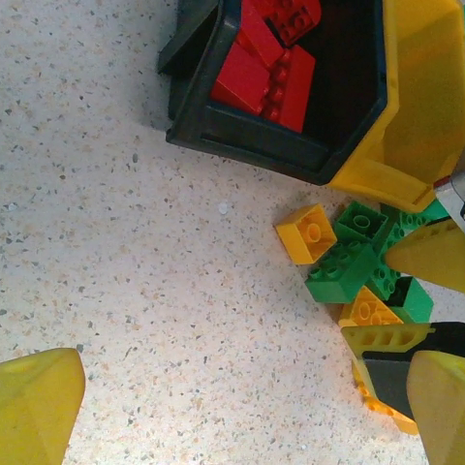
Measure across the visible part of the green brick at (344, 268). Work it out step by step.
Real span ≈ 5.3 cm
Endpoints: (321, 301), (362, 243)
Span in the image = √((362 − 321)² + (301 − 243)²) = 71 px
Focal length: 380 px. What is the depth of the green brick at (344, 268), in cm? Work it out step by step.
Depth = focal length × real span / span in the image = 380 × 5.3 / 71 = 28.4 cm
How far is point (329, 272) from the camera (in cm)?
26.7
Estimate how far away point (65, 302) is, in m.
0.184
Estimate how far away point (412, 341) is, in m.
0.185
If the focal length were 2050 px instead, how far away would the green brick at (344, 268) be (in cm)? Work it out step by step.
Depth = focal length × real span / span in the image = 2050 × 5.3 / 71 = 153.0 cm
